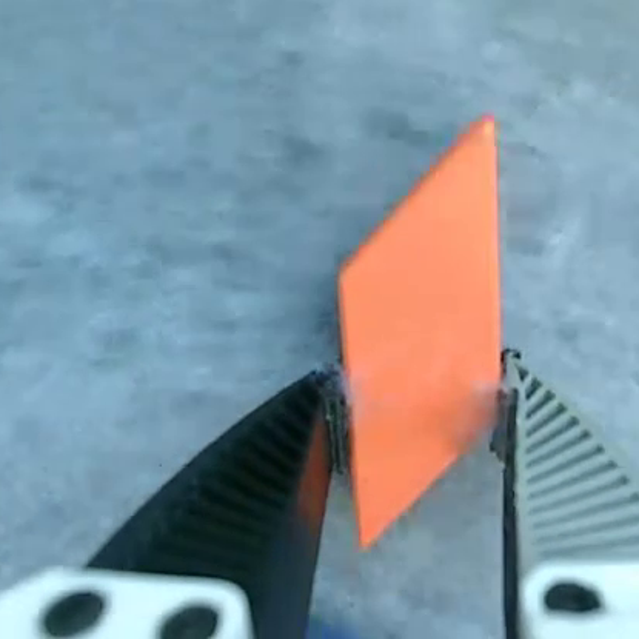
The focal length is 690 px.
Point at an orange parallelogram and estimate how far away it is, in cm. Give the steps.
Location: (419, 288)
Edge pixels: (343, 334), (500, 331)
Span in the image = sqrt((500 - 343)^2 + (334 - 331)^2) = 157 px
Actual span ≈ 2.6 cm
Distance from the camera = focal length * actual span / span in the image = 690 * 2.6 / 157 = 11.4 cm
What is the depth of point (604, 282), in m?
0.126
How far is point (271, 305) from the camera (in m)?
0.125
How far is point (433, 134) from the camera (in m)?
0.121
